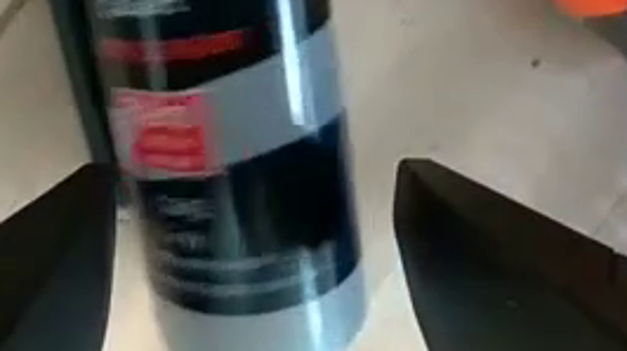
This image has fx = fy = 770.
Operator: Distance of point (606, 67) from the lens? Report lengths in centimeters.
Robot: 15.9cm
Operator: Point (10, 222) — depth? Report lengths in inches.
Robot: 3.2in
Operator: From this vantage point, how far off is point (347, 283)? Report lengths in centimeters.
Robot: 11.3cm
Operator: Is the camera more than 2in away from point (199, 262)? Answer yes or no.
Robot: yes
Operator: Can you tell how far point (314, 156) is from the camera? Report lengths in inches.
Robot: 4.0in
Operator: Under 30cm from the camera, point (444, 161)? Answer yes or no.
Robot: yes
